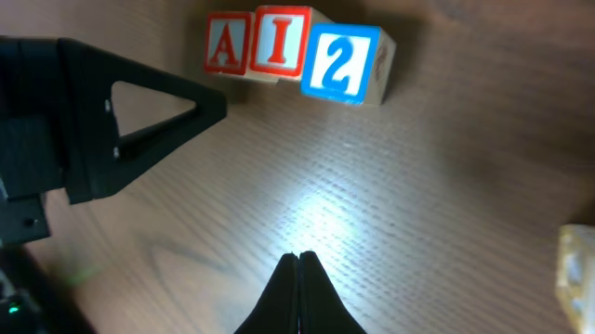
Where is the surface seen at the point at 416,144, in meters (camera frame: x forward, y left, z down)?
(0.141, -0.057, -0.010)

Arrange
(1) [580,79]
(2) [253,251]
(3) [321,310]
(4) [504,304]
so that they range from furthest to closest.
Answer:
(2) [253,251] > (4) [504,304] > (1) [580,79] > (3) [321,310]

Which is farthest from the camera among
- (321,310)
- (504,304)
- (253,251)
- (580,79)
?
(253,251)

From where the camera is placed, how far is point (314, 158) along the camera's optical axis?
16.8 cm

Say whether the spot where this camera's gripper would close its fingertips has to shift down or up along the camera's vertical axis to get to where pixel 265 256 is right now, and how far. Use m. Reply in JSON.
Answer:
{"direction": "down", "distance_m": 0.024}

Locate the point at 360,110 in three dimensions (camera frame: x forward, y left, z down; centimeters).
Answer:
(15.2, -3.3, -2.8)

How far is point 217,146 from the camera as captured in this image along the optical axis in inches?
8.00

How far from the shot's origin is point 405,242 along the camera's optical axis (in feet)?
0.489

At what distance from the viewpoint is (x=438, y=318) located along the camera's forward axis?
5.75 inches

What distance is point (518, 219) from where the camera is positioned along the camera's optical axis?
0.125 m

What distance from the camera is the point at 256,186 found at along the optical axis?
0.628 feet

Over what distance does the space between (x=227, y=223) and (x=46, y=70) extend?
13.7cm

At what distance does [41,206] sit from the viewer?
0.101 m

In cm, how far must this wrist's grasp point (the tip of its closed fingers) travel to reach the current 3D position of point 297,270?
1.5

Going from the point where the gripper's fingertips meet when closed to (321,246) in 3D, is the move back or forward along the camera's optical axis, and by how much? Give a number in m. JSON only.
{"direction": "forward", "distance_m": 0.079}

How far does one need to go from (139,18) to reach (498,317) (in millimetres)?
289

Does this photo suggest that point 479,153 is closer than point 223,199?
Yes

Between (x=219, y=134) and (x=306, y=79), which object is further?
(x=219, y=134)

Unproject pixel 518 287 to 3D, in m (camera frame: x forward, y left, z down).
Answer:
(0.128, -0.096, 0.052)

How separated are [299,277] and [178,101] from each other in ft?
0.589

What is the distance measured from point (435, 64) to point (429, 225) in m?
0.074

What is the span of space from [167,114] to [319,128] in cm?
12.4

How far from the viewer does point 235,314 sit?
216 millimetres

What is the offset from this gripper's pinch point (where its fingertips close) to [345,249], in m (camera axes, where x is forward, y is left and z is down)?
(0.071, -0.028, 0.011)

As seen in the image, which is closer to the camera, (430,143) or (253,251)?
(430,143)

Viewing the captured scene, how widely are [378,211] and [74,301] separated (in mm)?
379

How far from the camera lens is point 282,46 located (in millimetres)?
134
